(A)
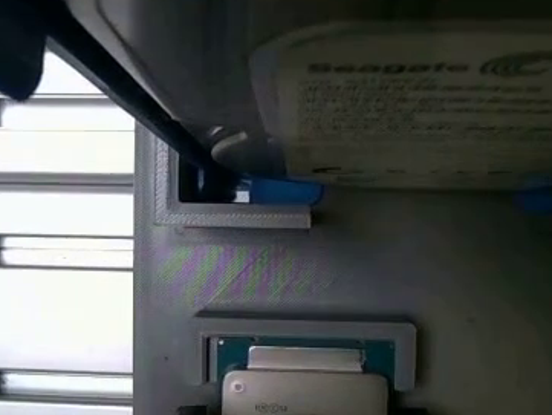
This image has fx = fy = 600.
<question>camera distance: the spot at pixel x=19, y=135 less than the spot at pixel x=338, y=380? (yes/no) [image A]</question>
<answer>No</answer>
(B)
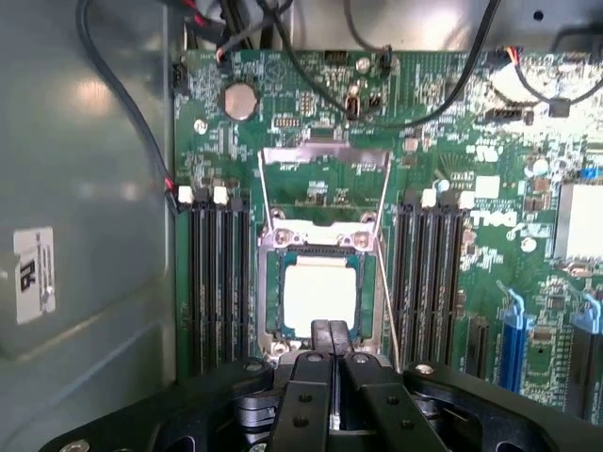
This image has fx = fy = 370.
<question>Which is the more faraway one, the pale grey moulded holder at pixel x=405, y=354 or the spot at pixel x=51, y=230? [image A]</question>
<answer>The spot at pixel x=51, y=230</answer>
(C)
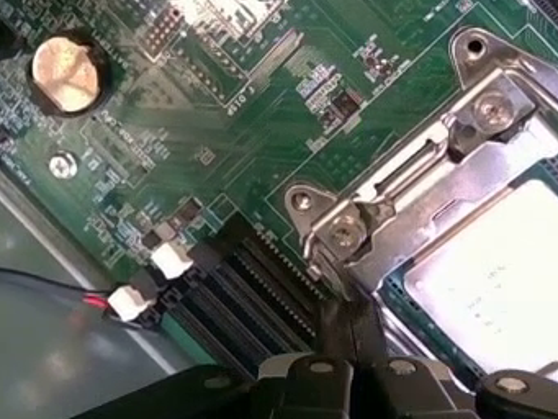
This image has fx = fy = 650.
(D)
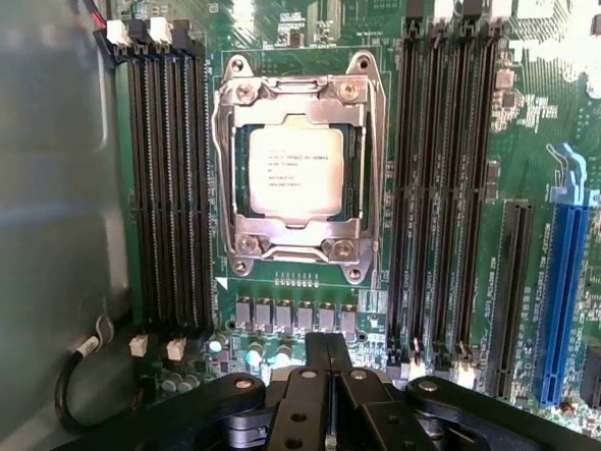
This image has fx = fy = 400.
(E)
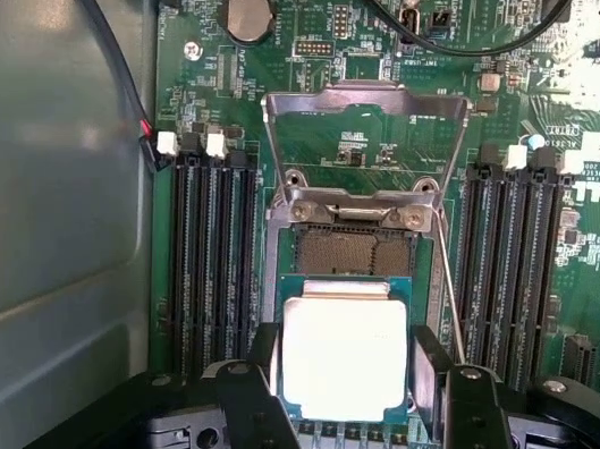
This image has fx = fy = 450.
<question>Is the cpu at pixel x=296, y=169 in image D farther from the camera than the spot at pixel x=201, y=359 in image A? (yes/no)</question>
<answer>Yes</answer>
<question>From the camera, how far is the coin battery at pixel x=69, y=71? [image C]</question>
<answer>168 mm</answer>
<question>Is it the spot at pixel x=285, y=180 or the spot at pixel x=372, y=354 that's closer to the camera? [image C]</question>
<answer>The spot at pixel x=372, y=354</answer>
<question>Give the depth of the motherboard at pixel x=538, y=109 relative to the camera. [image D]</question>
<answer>169 mm</answer>
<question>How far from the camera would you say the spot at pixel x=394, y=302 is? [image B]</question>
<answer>225 mm</answer>
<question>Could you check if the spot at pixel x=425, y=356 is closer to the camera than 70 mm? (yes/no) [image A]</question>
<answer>No</answer>
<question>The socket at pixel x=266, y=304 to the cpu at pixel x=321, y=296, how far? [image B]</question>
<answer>36 mm</answer>
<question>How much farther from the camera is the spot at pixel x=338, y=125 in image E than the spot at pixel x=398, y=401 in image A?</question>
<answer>32 mm</answer>
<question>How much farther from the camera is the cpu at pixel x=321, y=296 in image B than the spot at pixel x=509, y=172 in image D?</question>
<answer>49 mm</answer>
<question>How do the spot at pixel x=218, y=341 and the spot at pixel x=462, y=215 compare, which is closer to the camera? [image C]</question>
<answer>The spot at pixel x=462, y=215</answer>
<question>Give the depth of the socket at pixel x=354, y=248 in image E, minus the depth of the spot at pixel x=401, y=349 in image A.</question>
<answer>42 mm</answer>
